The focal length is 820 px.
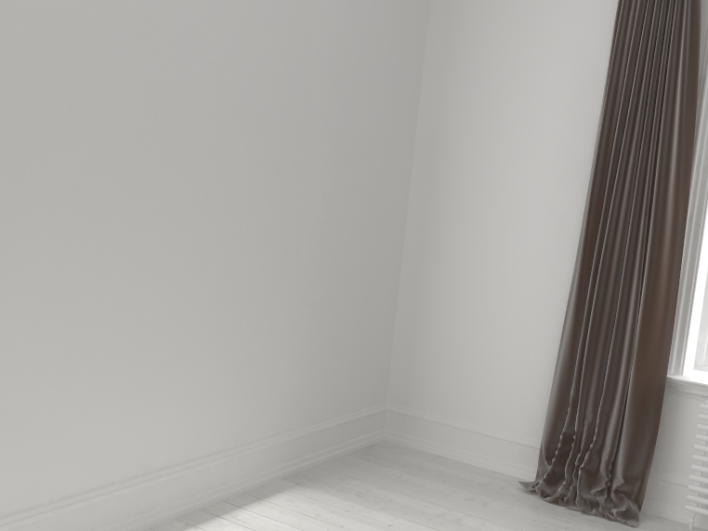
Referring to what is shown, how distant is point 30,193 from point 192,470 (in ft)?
4.50

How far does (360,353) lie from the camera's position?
14.5 feet

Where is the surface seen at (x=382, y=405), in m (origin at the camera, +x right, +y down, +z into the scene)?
(0.16, 0.80, 4.68)

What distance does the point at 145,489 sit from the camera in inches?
123

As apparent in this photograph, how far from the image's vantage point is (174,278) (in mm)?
3132

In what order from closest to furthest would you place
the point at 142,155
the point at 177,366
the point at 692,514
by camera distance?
the point at 142,155
the point at 177,366
the point at 692,514

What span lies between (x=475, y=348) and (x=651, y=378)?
949 millimetres

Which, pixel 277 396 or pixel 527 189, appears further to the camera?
pixel 527 189

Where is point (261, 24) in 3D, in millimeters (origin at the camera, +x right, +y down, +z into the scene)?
(-379, -985, 3386)

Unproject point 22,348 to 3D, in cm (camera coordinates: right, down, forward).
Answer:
(-105, 26, 259)

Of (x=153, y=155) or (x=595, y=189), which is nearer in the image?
(x=153, y=155)

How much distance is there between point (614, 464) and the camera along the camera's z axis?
3956 mm

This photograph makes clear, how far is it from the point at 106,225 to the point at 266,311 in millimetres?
1016

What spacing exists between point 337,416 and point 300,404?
0.38m

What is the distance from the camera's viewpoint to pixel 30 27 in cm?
247

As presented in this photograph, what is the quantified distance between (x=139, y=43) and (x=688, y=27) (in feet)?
8.03

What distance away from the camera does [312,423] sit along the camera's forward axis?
4.10m

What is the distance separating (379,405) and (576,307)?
1.27 metres

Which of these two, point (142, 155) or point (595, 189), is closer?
point (142, 155)

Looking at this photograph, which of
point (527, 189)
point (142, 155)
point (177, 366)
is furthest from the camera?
point (527, 189)

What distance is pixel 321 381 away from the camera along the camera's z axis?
4.12 meters

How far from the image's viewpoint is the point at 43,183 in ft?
8.46

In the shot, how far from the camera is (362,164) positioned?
419 cm
